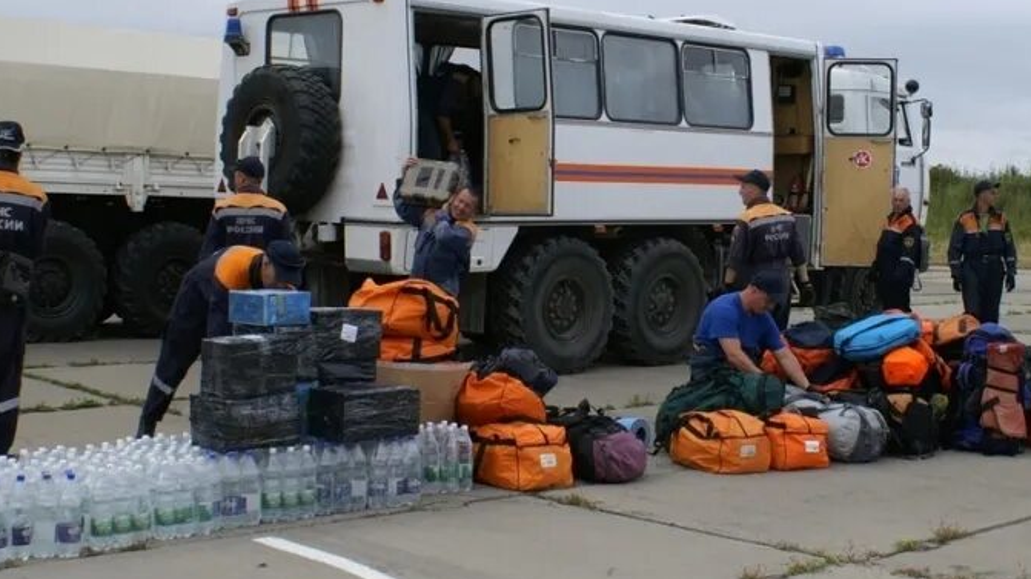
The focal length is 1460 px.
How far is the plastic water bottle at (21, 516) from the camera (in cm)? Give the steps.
Opposite edges: (21, 473), (21, 560)
Actual span ≈ 36.2 cm
Apparent span = 560 − 473 = 87 px
Depth = focal length × actual span ÷ apparent span = 1460 × 36.2 ÷ 87 = 607.5 cm
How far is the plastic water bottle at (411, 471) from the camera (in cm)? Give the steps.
Opposite edges: (411, 438), (414, 504)
Actual span ≈ 33.1 cm
Apparent span = √((414 − 411)² + (504 − 438)²) = 66 px
Depth = focal length × actual span ÷ apparent span = 1460 × 33.1 ÷ 66 = 732.2 cm
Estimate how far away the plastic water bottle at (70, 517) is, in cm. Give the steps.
Opposite edges: (74, 470), (67, 556)
Actual span ≈ 36.6 cm
Apparent span = √((74 − 67)² + (556 − 470)²) = 86 px
Depth = focal length × actual span ÷ apparent span = 1460 × 36.6 ÷ 86 = 621.3 cm
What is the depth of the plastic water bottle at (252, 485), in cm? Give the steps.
Opposite edges: (250, 453), (252, 526)
Actual span ≈ 33.9 cm
Apparent span = √((252 − 250)² + (526 − 453)²) = 73 px
Depth = focal length × actual span ÷ apparent span = 1460 × 33.9 ÷ 73 = 678.0 cm
